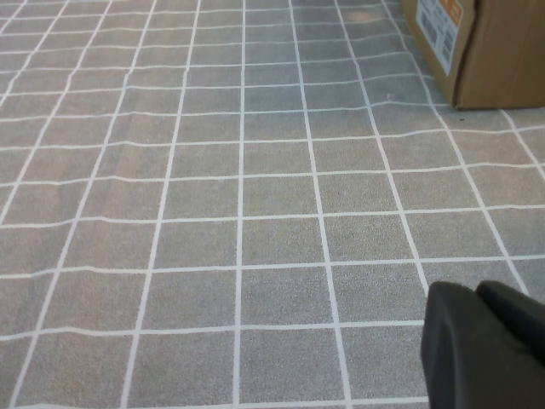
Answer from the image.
<question>How much distance separates the camera from point column 107, row 389?
[1] 165 mm
[2] 231 mm
[3] 118 mm</question>
<answer>2</answer>
<question>need distance point column 392, row 386 to the box at column 490, row 51
[1] 356 mm
[2] 243 mm
[3] 522 mm</question>
<answer>2</answer>
<question>Which one is closer to the lens, the box at column 490, row 51 or point column 25, row 333, in this image?
[1] the box at column 490, row 51
[2] point column 25, row 333</question>
<answer>2</answer>
<question>Find the depth of point column 392, row 386.
[1] 228 mm
[2] 110 mm</question>
<answer>1</answer>
<question>I'm trying to figure out if point column 274, row 359 or point column 500, row 192 is closer to the camera. Which?
[1] point column 274, row 359
[2] point column 500, row 192</question>
<answer>1</answer>
<question>Estimate depth: point column 201, row 260.
[1] 146 mm
[2] 285 mm
[3] 1093 mm
[4] 558 mm</question>
<answer>2</answer>
